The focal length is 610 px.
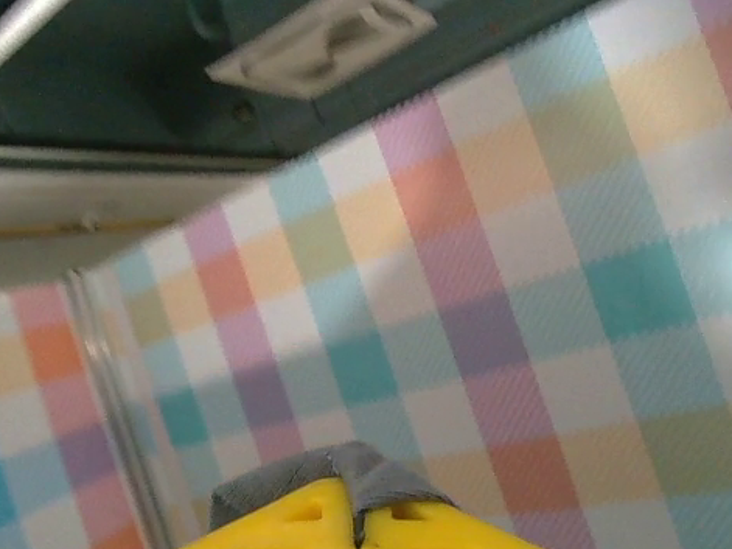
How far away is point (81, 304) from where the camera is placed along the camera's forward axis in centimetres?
101.5

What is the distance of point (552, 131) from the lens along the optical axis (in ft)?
2.167

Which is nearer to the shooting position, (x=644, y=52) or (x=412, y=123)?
(x=644, y=52)

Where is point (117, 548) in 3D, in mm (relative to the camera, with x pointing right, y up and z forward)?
(-397, -437, 950)

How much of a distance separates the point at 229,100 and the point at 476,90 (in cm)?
353.3

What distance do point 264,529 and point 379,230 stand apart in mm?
699

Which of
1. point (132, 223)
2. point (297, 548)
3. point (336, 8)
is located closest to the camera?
point (297, 548)

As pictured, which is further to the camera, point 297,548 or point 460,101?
point 460,101

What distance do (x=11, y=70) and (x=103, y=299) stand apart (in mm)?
2541

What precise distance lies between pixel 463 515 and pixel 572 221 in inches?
24.66

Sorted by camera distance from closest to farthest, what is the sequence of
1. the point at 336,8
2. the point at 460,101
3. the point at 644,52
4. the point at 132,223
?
the point at 644,52 < the point at 460,101 < the point at 336,8 < the point at 132,223

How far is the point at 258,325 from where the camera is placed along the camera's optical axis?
34.39 inches

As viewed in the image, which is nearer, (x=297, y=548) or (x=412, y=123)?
(x=297, y=548)

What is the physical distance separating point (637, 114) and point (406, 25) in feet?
9.824

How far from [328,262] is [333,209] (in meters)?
0.070

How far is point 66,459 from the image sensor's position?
92.5 cm

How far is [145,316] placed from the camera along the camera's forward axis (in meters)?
0.977

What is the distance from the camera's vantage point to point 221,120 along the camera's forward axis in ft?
13.404

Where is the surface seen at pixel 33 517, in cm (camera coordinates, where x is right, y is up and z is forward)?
(-48.3, -35.2, 85.9)

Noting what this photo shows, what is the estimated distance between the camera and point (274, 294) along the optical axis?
854 millimetres

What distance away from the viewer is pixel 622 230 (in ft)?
2.102

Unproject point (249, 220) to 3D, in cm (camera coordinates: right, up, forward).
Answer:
(-16.5, 7.6, 85.8)

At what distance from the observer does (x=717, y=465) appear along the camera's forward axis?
0.626 metres
